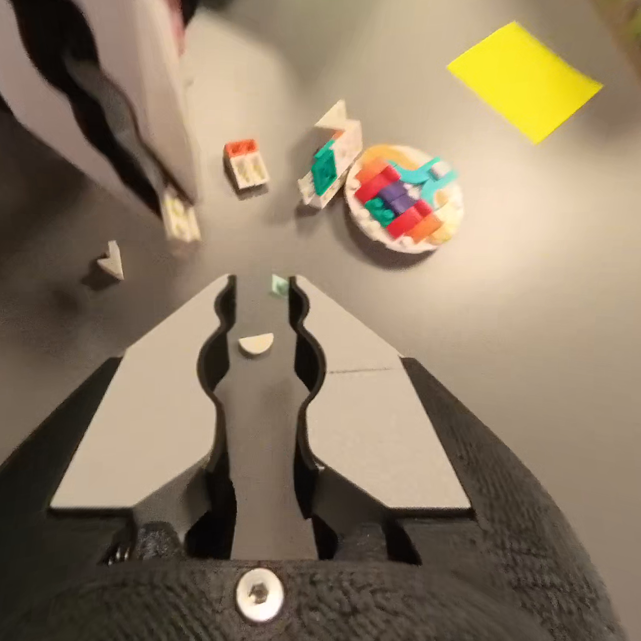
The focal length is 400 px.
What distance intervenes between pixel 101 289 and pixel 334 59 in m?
0.202

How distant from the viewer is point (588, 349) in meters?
0.230

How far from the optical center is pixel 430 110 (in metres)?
0.259

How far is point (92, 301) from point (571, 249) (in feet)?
0.840

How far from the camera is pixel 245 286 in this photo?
0.188 m

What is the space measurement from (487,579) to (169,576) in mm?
43

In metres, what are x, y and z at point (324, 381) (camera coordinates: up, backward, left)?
(-0.013, -0.090, 0.001)

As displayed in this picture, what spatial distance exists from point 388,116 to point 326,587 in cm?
25.3

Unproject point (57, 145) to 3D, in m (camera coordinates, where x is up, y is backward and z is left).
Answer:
(0.064, -0.132, 0.097)

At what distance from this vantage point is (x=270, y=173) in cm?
21.2

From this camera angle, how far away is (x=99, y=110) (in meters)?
0.136

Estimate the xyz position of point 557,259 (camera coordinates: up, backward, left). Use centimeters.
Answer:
(3.5, -24.5, -12.7)

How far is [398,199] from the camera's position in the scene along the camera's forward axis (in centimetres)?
20.9

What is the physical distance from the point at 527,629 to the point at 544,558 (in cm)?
1.3

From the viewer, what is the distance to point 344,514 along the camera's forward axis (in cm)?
7.1

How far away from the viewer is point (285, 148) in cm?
22.0

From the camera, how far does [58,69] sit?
0.424 ft
